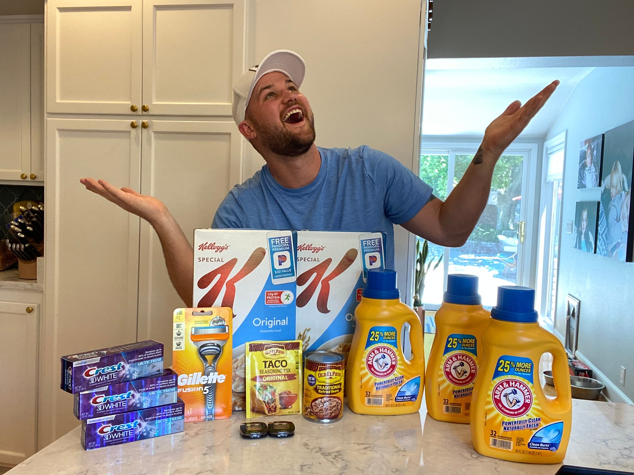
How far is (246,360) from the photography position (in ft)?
2.87

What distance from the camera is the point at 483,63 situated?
11.0 feet

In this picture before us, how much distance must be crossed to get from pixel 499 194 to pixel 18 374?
6190 mm

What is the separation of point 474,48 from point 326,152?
2.23 meters

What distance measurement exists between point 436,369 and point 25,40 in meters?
2.77

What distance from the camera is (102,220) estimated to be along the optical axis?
2.10 meters

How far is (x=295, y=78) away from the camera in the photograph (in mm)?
1558

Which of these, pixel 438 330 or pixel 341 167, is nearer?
pixel 438 330

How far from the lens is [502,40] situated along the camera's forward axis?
10.7 feet

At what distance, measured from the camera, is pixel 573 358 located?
449 cm

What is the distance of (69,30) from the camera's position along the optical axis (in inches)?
81.7

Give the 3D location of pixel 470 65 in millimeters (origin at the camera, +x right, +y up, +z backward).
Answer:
(1007, 1129, -3361)

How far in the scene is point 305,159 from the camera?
1.44 m

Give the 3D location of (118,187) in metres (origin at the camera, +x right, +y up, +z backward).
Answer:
(-0.81, 0.20, -2.08)

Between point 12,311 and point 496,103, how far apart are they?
16.7 ft

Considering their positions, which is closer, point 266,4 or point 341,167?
point 341,167

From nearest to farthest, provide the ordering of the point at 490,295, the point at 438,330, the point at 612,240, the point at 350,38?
the point at 438,330 < the point at 350,38 < the point at 612,240 < the point at 490,295

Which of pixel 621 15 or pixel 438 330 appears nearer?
pixel 438 330

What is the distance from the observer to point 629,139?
11.6ft

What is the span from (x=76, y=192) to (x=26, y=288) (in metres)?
0.60

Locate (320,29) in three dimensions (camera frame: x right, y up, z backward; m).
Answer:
(0.01, 0.78, -1.92)

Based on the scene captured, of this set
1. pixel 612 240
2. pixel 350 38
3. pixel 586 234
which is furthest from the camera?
pixel 586 234

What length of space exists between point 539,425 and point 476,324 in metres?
0.18
